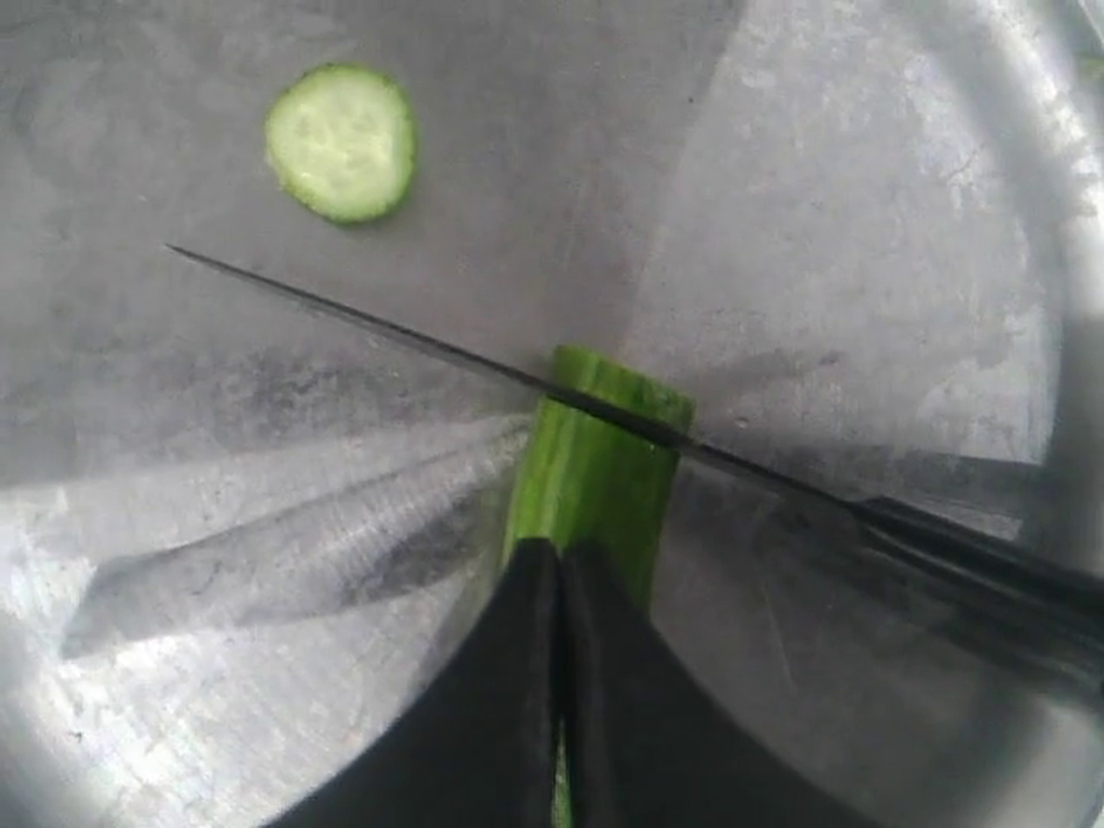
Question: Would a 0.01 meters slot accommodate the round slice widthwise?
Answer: no

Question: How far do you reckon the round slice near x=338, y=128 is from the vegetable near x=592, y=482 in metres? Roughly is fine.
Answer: 0.07 meters

